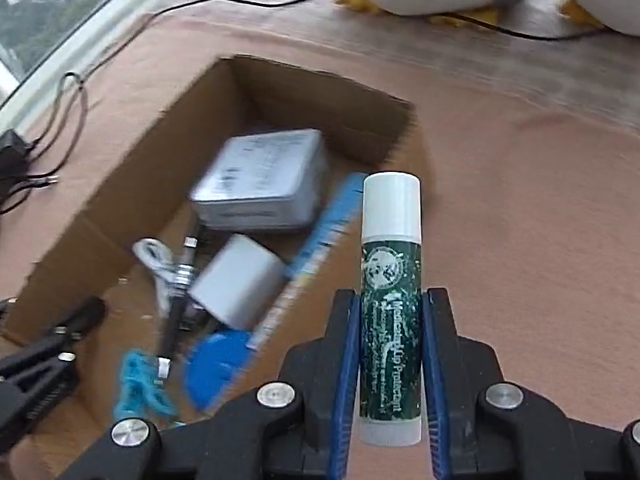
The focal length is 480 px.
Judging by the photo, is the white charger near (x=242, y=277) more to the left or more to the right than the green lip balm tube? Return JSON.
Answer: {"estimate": "left"}
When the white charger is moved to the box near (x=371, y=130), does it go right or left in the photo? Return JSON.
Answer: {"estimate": "right"}
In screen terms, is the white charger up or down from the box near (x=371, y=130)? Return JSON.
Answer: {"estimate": "down"}
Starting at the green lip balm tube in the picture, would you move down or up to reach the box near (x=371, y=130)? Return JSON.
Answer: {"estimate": "up"}
